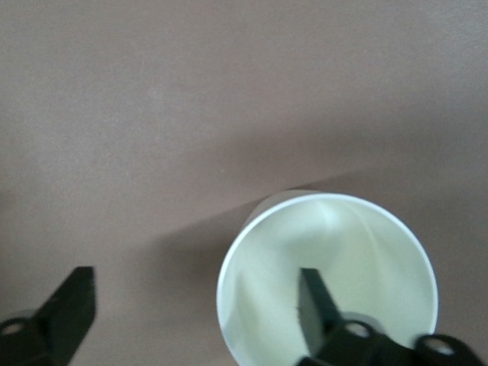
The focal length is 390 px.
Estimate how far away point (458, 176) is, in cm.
21.1
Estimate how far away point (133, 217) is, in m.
0.22
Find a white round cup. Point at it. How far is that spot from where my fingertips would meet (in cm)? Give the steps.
Where the fingertips would meet: pixel (196, 293), depth ~ 16.4 cm
White round cup: pixel (371, 262), depth ~ 16.9 cm
Ahead = object depth - fingertip depth = 16.9 - 16.4 = 0.5 cm
Right of the fingertips ~ 7.7 cm
Down from the fingertips ~ -1.1 cm
Distance = sqrt(ahead**2 + right**2 + down**2) = sqrt(0.5**2 + 7.7**2 + (-1.1)**2) = 7.8 cm
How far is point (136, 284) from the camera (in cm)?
22.2
